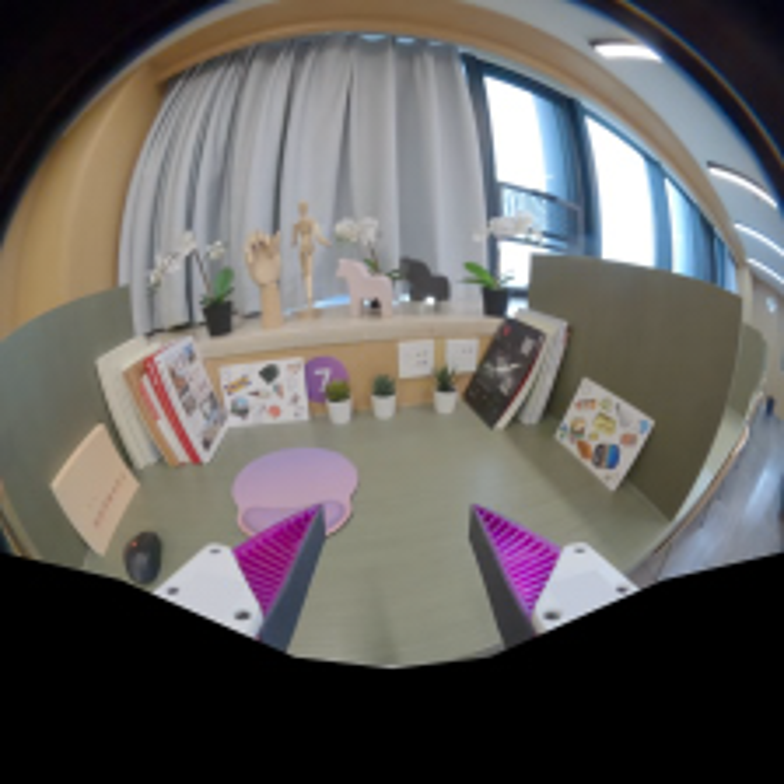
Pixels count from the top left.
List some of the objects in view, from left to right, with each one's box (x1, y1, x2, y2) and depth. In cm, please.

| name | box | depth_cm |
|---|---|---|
| red and white book | [144, 346, 200, 462] | 45.2 |
| white potted orchid | [150, 231, 234, 336] | 64.1 |
| red and white book | [150, 336, 228, 462] | 51.3 |
| sticker sheet | [220, 357, 308, 427] | 68.1 |
| purple mouse pad | [231, 448, 357, 536] | 49.0 |
| wooden mannequin figure | [245, 231, 284, 329] | 62.4 |
| wooden mannequin figure | [290, 203, 329, 315] | 72.7 |
| small potted succulent | [326, 378, 354, 424] | 70.0 |
| pink horse figurine | [336, 259, 392, 315] | 73.2 |
| small potted succulent | [371, 374, 396, 420] | 70.0 |
| small potted succulent | [434, 364, 458, 413] | 71.5 |
| white potted orchid | [462, 214, 542, 315] | 60.1 |
| black book | [466, 318, 546, 430] | 67.6 |
| sticker sheet | [556, 378, 654, 490] | 48.1 |

